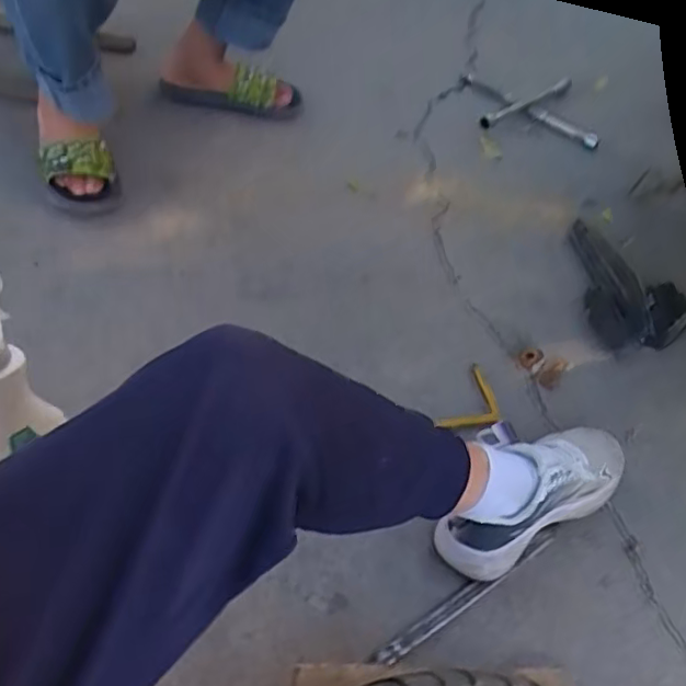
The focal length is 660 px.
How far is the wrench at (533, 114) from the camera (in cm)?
141.6
